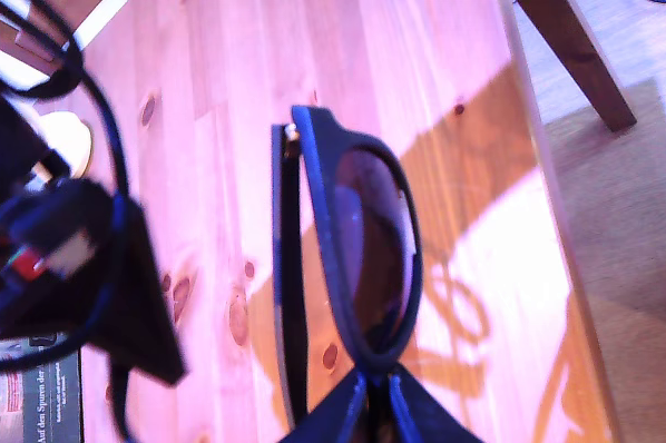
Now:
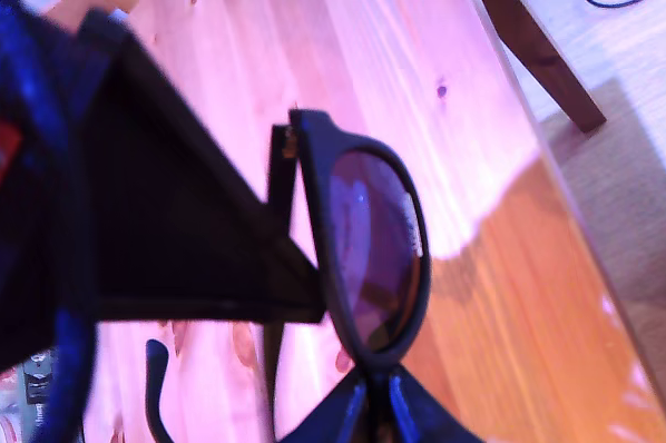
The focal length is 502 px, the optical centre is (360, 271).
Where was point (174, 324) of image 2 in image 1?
[175, 291]
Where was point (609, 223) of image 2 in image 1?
[622, 227]
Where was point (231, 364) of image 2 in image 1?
[224, 340]
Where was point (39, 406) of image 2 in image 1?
[41, 349]
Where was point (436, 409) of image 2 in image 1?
on the gripper
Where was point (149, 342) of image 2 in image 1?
hidden
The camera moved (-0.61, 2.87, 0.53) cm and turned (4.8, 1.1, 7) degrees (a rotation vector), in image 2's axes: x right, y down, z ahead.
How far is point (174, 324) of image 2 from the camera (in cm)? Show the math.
Match in image 1: (175, 291)
Lens distortion: small
With the camera's turn undone = (175, 291) rotated by (-4.8, -1.1, -7) degrees = (169, 357)
Parallax in y = 357 − 324 = 33 px
Pixels from centre = 357 − 271 = 86 px
Depth = (focal length × move down − pixels from centre × move ahead) / parallax = (502 × 2.87 − 86 × 0.53) / 33 = (1440.74 − 45.58) / 33 = 1395.16 / 33 = 42.3 cm
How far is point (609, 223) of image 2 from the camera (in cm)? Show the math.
Match in image 1: (622, 227)
Lens distortion: small
With the camera's turn undone = (622, 227) rotated by (-4.8, -1.1, -7) degrees = (604, 239)
Parallax in y = 239 − 223 = 16 px
Pixels from centre = 239 − 271 = -32 px
Depth = (focal length × move down − pixels from centre × move ahead) / parallax = (502 × 2.87 − (-32) × 0.53) / 16 = (1440.74 − (-16.96)) / 16 = 1457.7 / 16 = 91.1 cm
